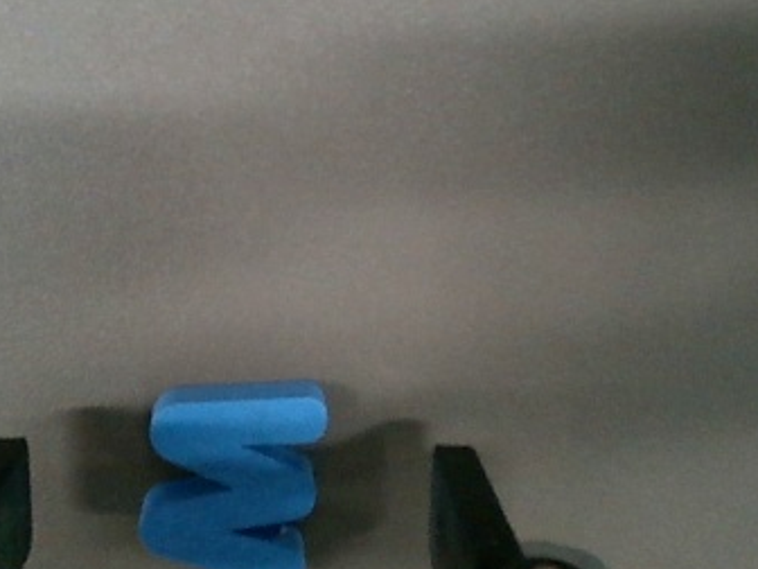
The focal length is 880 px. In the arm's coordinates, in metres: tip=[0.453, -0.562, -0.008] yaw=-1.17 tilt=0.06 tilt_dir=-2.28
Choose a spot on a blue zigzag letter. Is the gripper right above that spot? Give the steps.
Blue zigzag letter: pixel (224, 522)
Going straight down, the gripper lands at: (229, 502)
Offset right in the picture: about 0.000 m
Offset up in the picture: about -0.001 m
Picture right, in the arm's axes = (cos(yaw), sin(yaw)) = (cos(-1.17), sin(-1.17)) = (0.390, -0.921)
Picture up, in the arm's axes = (-sin(yaw), cos(yaw)) = (0.921, 0.390)
Move = offset right * picture right + offset up * picture up = 0.000 * (0.390, -0.921) + (-0.001) * (0.921, 0.390) = (-0.001, 0.000) m
New position = tip + move = (0.453, -0.562) + (-0.001, 0.000) = (0.452, -0.562) m
Distance to move = sqrt((-0.001)^2 + 0.000^2) = 0.001 m
Lined up (within 0.02 m)? 0.001 < 0.02, so yes
